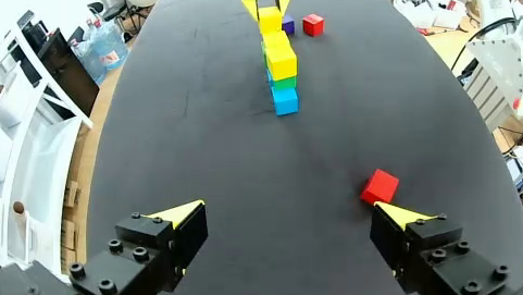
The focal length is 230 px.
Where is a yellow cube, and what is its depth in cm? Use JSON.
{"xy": [281, 57], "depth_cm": 26.0}
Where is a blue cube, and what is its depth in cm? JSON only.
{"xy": [285, 99], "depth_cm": 30.1}
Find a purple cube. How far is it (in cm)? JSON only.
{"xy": [288, 24], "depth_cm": 41.2}
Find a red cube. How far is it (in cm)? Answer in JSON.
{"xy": [380, 189], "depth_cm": 22.7}
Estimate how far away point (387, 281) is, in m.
0.191
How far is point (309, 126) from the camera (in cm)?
31.1
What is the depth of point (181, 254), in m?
0.083
